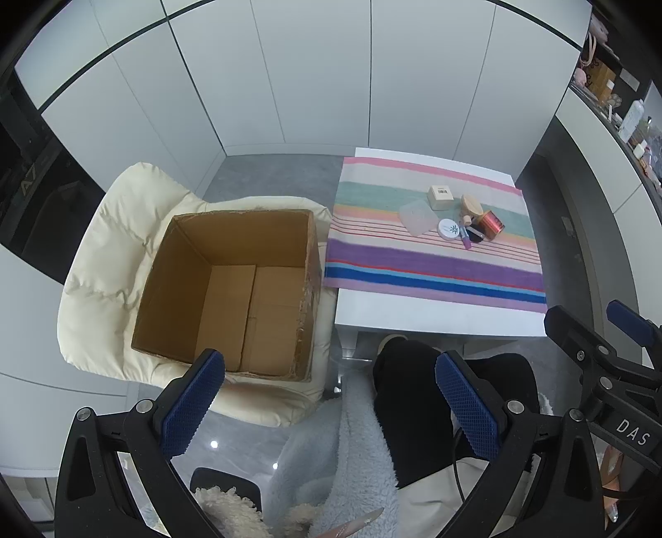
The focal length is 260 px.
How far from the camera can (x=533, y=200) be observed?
115.9 cm

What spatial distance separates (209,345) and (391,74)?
1187 mm

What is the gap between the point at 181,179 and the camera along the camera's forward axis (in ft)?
3.417

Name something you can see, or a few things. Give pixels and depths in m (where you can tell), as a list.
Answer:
- open brown cardboard box (232, 290): 0.602 m
- cream padded chair (108, 265)

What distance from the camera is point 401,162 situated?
69.0 cm

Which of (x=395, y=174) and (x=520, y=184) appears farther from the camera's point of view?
(x=520, y=184)

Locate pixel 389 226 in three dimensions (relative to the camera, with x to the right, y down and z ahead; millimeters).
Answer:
(149, -135, 606)

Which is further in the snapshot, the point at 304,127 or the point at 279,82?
the point at 304,127

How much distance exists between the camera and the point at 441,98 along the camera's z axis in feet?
2.681

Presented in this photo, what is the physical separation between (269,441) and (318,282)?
2.264ft

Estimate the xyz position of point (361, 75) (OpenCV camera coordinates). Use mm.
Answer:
(141, -888, 832)

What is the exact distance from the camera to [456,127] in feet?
3.046

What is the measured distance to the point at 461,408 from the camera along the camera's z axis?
3.27 inches

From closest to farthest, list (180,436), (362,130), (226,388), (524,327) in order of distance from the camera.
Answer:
(180,436), (226,388), (524,327), (362,130)

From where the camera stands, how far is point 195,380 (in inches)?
3.25

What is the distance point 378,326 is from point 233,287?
1.181 ft

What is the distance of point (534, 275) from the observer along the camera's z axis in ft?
1.727

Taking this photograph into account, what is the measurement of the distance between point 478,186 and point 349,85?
2.414ft
